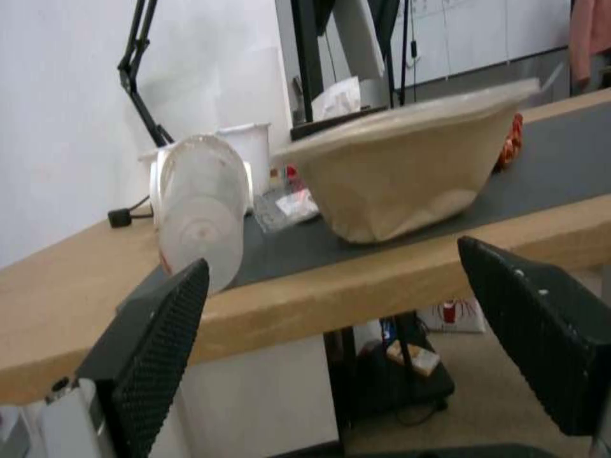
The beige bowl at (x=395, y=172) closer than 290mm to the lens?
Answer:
Yes
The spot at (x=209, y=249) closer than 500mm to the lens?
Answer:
Yes
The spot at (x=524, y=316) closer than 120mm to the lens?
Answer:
Yes
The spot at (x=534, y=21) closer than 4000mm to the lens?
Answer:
Yes
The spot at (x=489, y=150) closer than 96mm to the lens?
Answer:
No
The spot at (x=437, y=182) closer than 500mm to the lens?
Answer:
Yes
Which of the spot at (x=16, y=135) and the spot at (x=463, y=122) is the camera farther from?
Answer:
spot at (x=16, y=135)
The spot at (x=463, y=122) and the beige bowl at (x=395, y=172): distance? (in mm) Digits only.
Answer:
46
